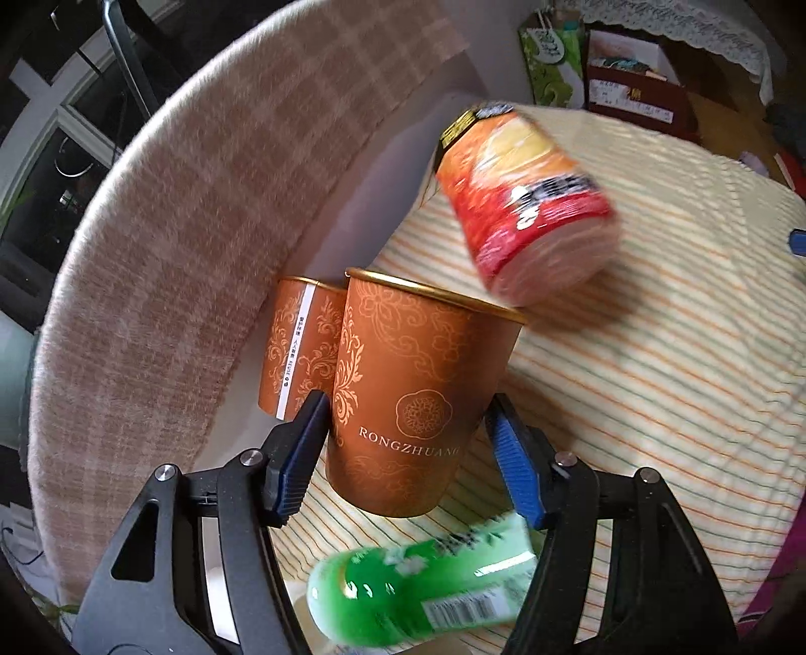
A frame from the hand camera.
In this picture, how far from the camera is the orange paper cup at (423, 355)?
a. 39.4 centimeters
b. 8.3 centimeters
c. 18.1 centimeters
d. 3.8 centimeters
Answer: b
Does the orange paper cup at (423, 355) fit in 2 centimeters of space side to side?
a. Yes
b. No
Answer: b
